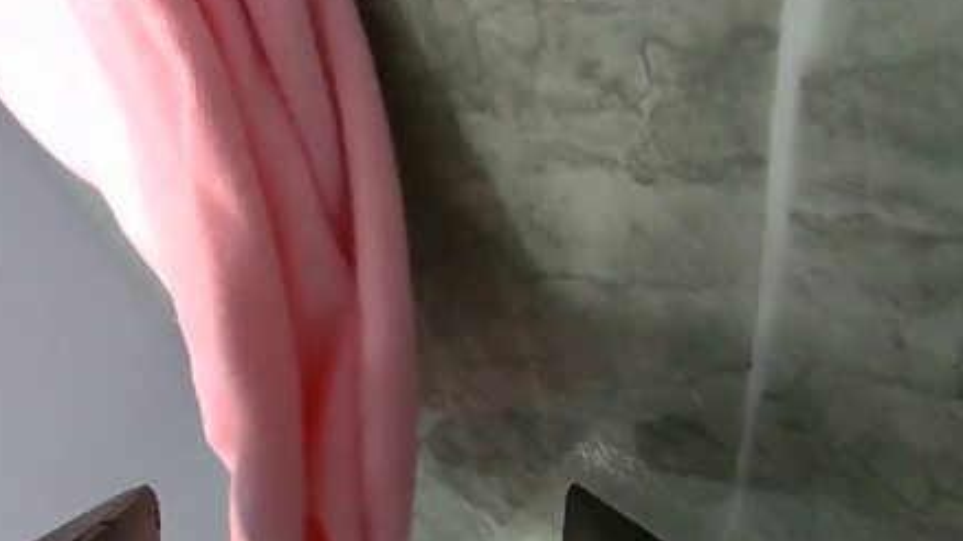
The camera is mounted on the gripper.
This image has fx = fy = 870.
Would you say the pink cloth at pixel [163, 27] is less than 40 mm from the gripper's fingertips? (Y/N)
N
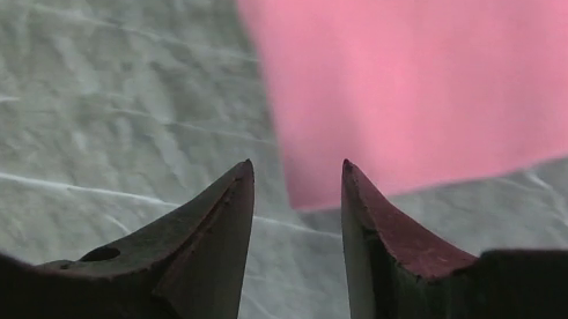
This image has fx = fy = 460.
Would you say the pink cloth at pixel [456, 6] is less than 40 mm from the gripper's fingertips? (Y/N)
N
